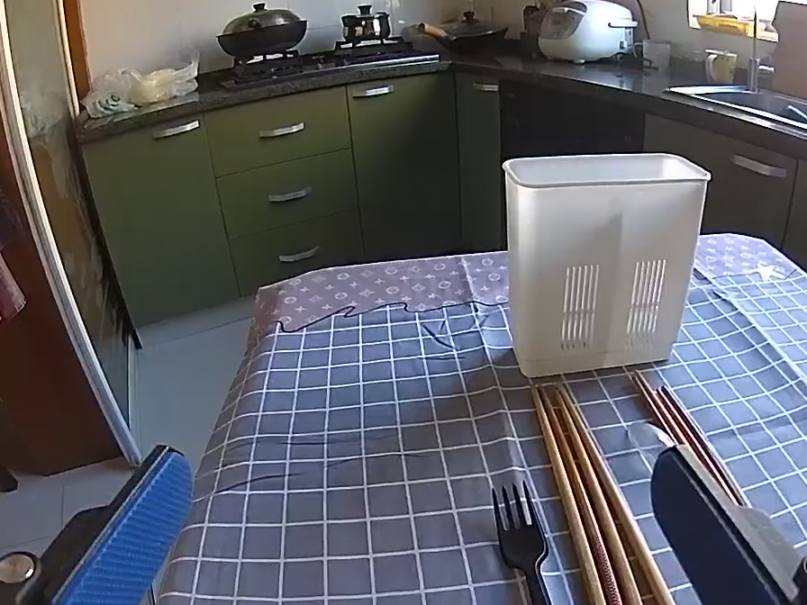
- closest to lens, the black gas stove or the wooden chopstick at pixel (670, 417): wooden chopstick
